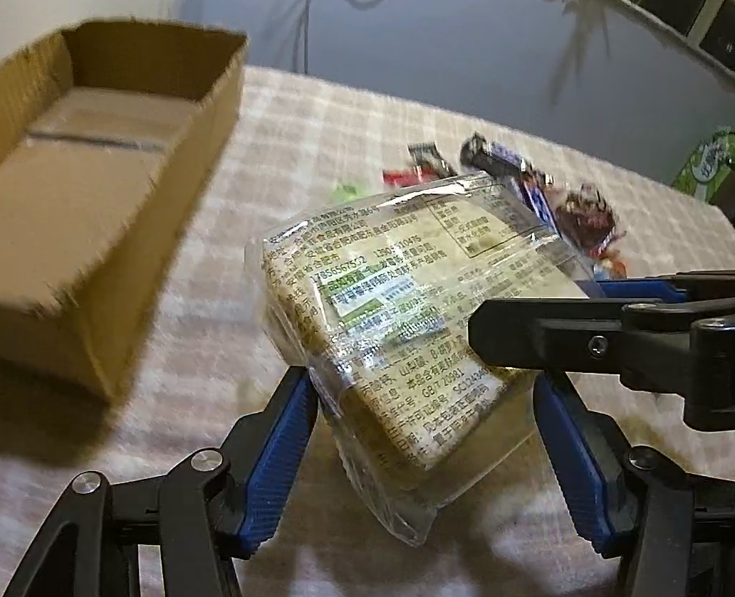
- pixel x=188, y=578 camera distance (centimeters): 5.2
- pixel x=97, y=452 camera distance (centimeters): 13.5
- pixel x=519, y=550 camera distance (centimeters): 14.7
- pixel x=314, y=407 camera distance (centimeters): 11.5
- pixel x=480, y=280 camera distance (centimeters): 13.3
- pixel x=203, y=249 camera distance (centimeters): 21.3
